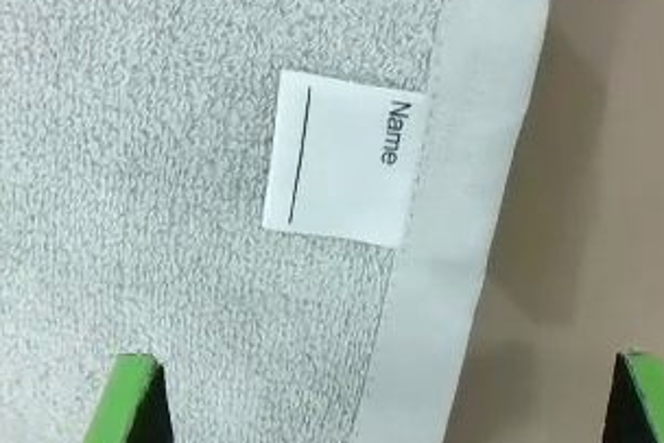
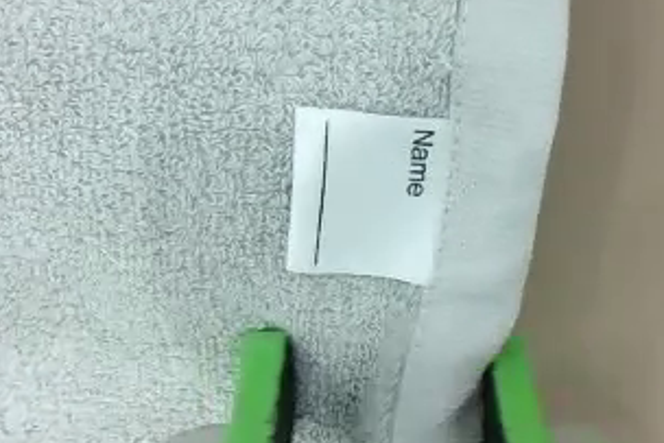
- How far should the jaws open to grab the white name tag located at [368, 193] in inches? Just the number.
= 1.1
